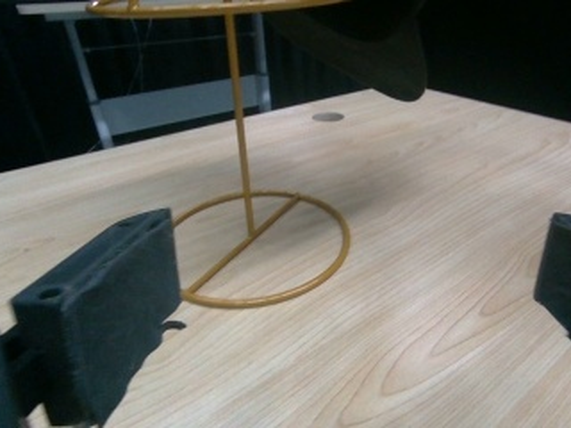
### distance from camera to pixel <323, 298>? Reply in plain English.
Pixel <323, 298> lies at roughly 0.258 meters from the camera.

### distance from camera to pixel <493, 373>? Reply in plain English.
Pixel <493, 373> lies at roughly 0.196 meters from the camera.

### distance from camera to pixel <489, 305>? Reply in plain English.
Pixel <489, 305> lies at roughly 0.237 meters from the camera.

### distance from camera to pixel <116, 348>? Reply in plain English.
Pixel <116, 348> lies at roughly 0.072 meters from the camera.

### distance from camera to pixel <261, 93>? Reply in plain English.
Pixel <261, 93> lies at roughly 1.871 meters from the camera.

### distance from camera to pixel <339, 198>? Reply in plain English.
Pixel <339, 198> lies at roughly 0.373 meters from the camera.

